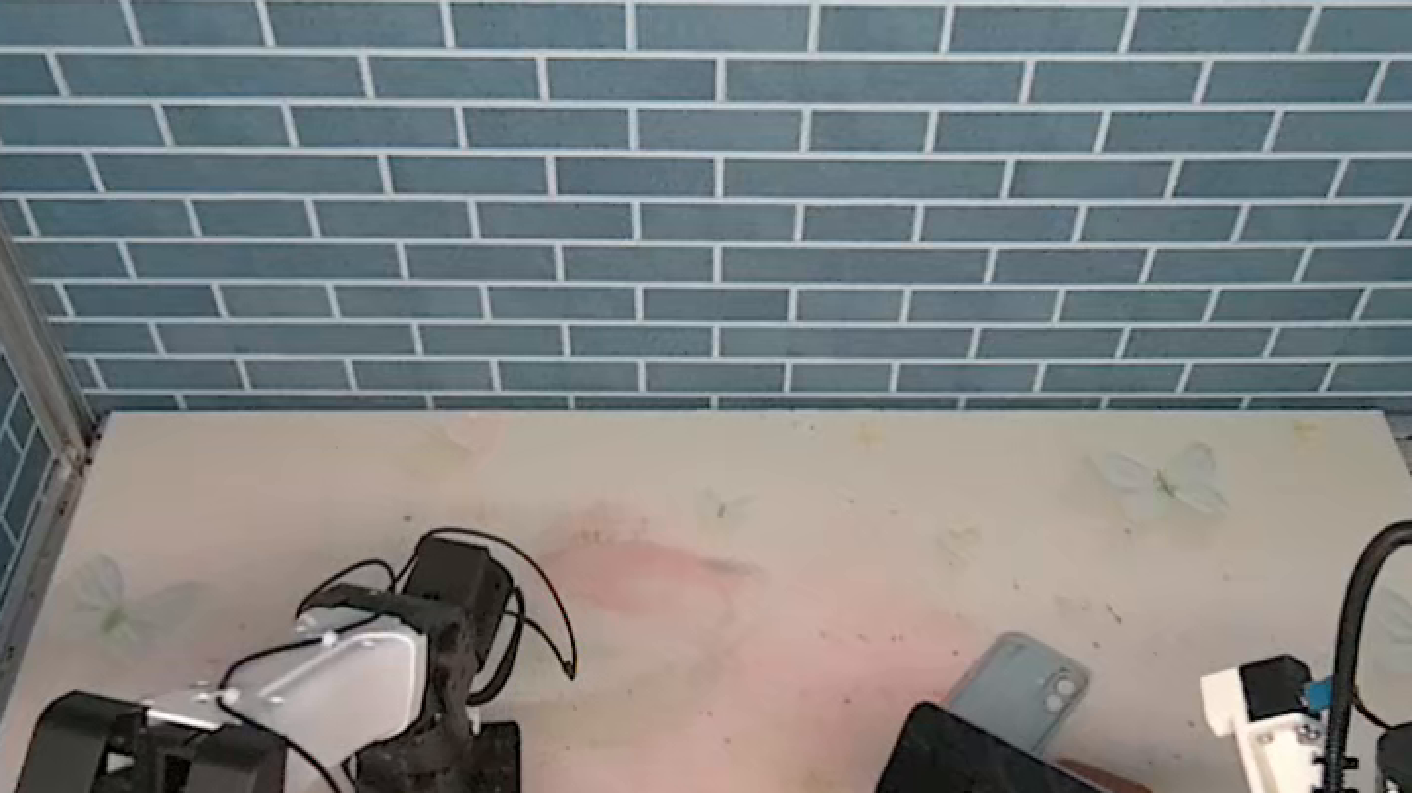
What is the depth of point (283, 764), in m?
0.56
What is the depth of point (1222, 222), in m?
1.11
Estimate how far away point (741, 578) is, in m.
1.14
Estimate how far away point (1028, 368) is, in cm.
123.5
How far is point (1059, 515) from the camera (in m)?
1.20
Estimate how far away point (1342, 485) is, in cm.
122.5
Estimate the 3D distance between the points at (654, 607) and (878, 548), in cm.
19.0
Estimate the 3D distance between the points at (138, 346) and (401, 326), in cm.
23.2
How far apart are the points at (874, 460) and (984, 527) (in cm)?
11.6
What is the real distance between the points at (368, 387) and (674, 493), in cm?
28.6
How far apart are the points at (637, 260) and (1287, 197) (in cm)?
50.0
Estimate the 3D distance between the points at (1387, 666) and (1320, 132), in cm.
40.1
